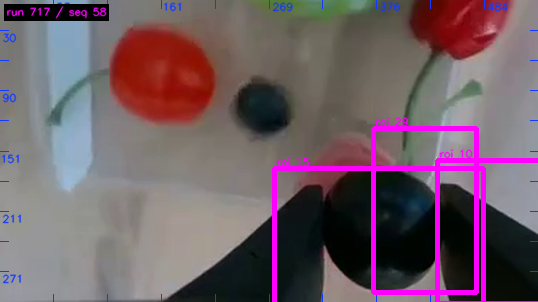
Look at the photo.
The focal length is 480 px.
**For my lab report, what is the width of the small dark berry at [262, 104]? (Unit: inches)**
0.6 in.

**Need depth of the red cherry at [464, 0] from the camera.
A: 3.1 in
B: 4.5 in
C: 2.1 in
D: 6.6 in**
B

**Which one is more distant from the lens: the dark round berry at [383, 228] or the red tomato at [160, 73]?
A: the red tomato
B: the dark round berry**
A

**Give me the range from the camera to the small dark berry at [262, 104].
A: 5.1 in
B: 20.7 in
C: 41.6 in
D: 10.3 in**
A

